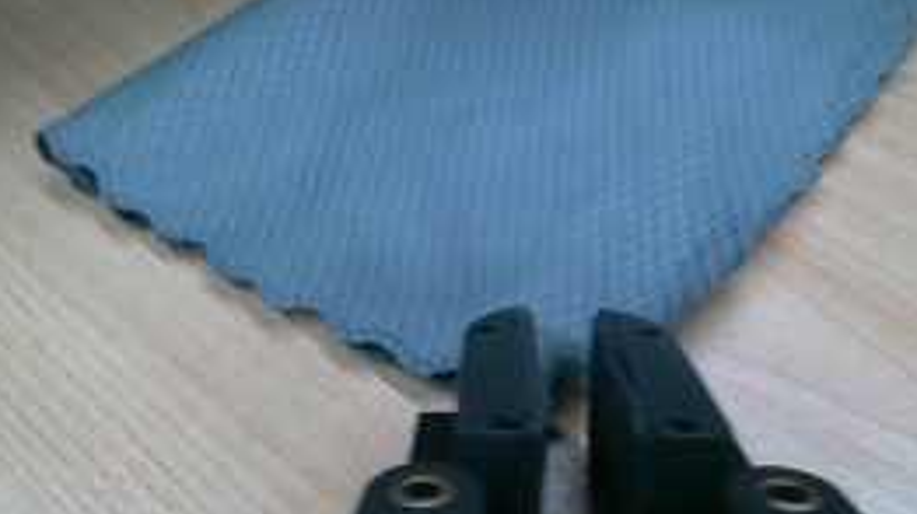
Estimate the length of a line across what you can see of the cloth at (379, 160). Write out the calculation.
Actual size: about 14.5 cm
Endpoints: (57, 160), (817, 160)
Size in the image = 817 - 57 = 760 px
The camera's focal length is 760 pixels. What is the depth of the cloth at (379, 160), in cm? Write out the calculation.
Depth = focal length * actual size / size in the image = 760 * 14.5 / 760 = 14.5 cm
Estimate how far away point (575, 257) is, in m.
0.119
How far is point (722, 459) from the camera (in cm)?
7.4
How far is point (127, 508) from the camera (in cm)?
11.2
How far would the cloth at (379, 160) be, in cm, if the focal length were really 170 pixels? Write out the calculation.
Depth = focal length * actual size / size in the image = 170 * 14.5 / 760 = 3.2 cm
